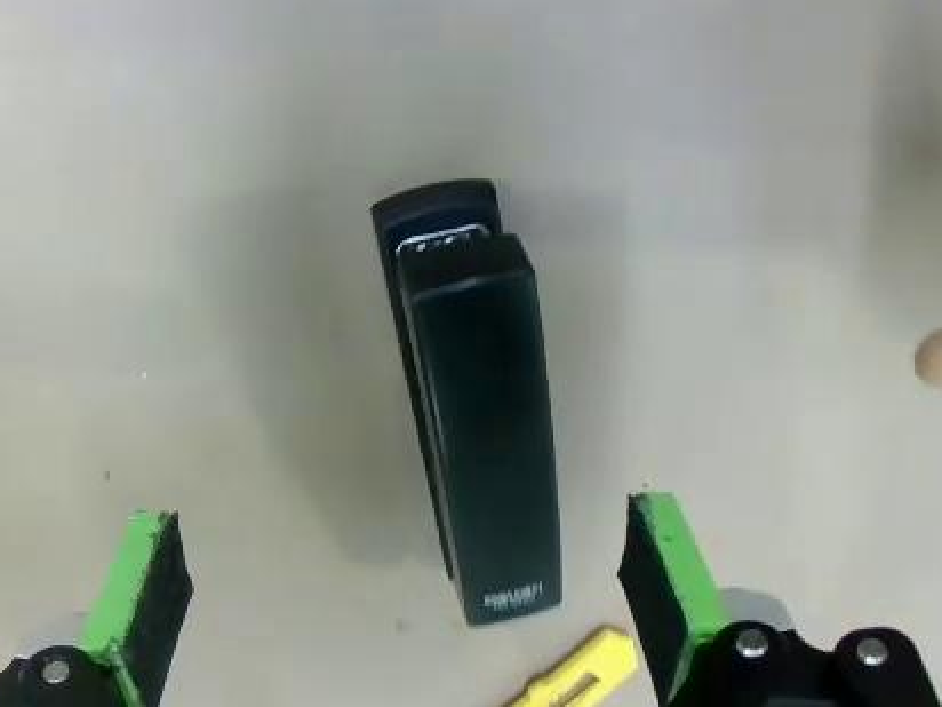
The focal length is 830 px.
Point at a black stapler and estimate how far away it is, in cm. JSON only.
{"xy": [460, 275], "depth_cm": 17.4}
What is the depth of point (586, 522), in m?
0.252
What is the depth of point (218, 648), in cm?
25.8
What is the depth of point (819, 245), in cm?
23.0
